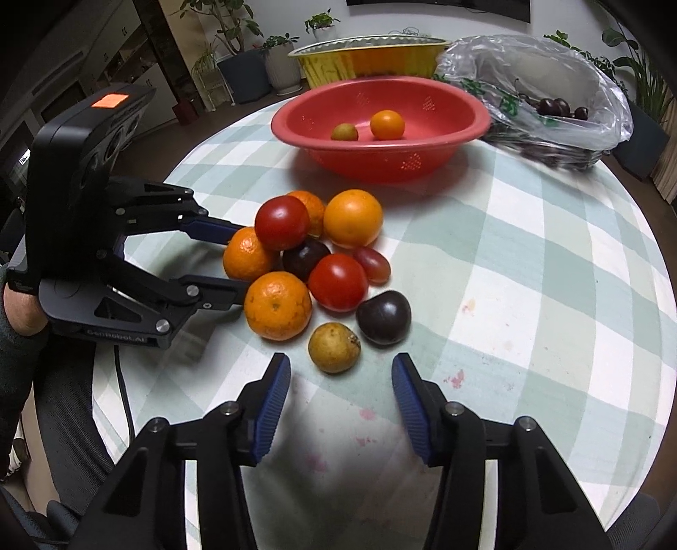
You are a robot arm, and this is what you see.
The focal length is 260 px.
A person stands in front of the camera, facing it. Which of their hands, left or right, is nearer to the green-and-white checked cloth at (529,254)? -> left
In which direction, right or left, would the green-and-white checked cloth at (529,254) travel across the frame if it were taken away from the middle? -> right
